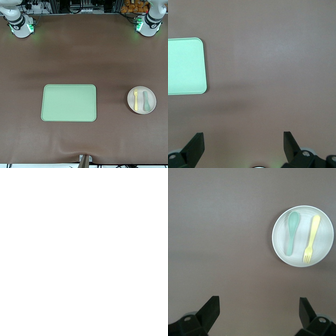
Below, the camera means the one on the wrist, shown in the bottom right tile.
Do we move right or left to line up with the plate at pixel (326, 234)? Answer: Right
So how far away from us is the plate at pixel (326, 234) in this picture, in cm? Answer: 44.6cm
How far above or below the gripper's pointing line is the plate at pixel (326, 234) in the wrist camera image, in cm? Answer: Up by 10.0cm
